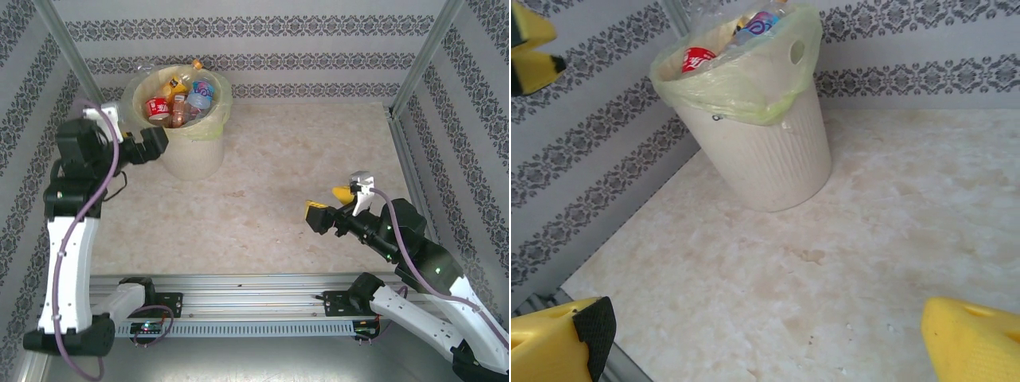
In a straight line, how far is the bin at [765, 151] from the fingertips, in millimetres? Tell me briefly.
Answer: From the fingertips, the distance to the bin at [765, 151] comes to 429 millimetres.
